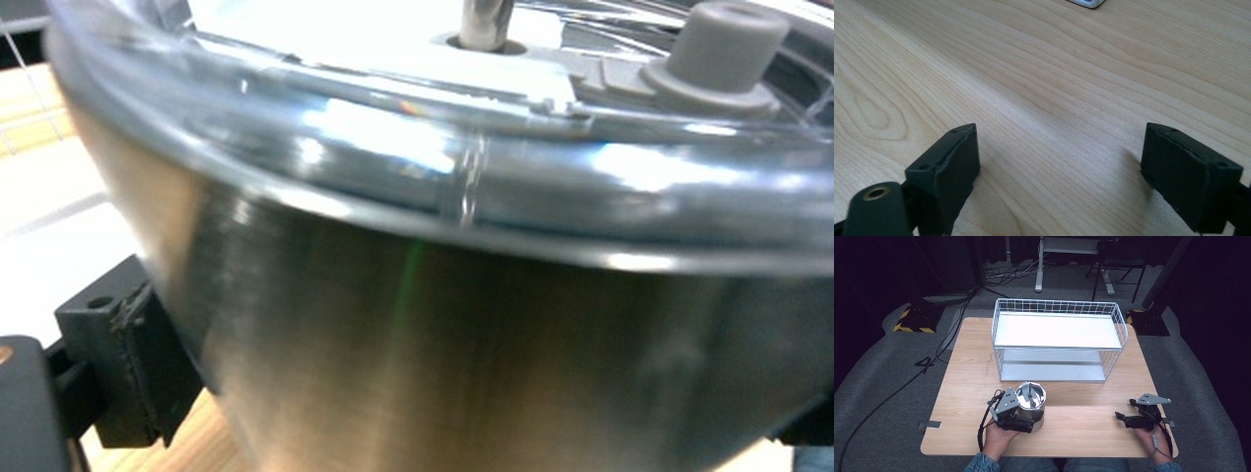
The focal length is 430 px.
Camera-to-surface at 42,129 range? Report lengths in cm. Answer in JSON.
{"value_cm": 30.3}
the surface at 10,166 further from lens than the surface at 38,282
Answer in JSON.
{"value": true}
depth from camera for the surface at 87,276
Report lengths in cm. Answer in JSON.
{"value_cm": 20.0}
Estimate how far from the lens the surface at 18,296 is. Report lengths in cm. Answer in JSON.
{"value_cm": 18.8}
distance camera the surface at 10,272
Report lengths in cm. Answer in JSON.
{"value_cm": 19.6}
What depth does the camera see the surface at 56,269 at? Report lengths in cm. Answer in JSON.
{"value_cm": 20.0}
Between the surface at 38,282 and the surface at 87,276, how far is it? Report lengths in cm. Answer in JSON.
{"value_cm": 1.9}
